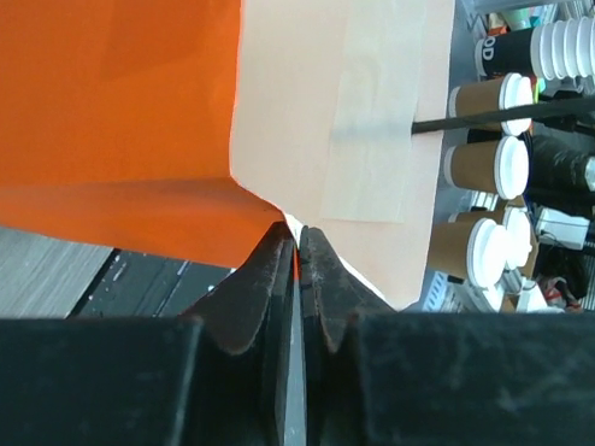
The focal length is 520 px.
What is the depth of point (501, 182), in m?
0.732
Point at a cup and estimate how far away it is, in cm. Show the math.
Location: (484, 166)
Edges: (480, 190), (492, 142)
Apparent size = sqrt((492 - 480)^2 + (190 - 142)^2) = 49 px
Physical size: about 7.1 cm
Depth = focal length * physical size / apparent size = 520 * 7.1 / 49 = 75.3 cm
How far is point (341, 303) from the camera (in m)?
0.084
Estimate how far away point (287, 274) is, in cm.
10.6
